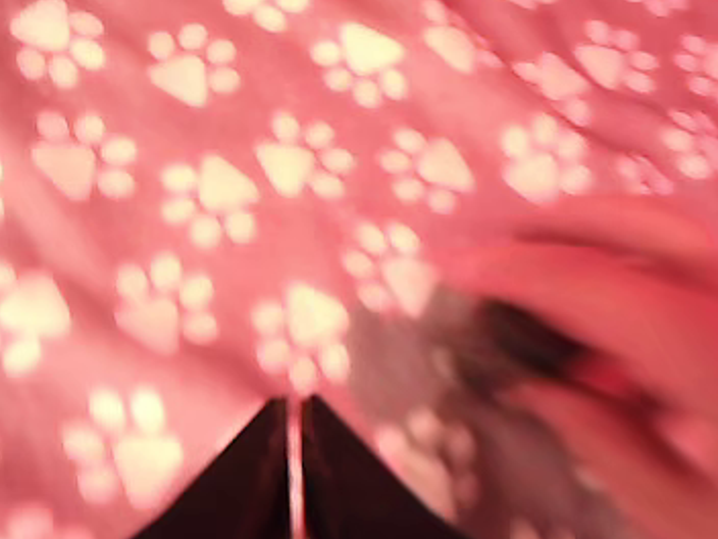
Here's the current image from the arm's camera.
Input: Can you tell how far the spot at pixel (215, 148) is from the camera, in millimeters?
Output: 294
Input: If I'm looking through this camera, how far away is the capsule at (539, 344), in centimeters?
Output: 29.3
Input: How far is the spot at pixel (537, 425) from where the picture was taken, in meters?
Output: 0.293
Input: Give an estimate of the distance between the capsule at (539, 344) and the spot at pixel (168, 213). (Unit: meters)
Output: 0.121
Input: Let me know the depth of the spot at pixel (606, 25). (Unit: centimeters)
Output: 37.6
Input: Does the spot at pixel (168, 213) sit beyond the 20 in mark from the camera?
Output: No.
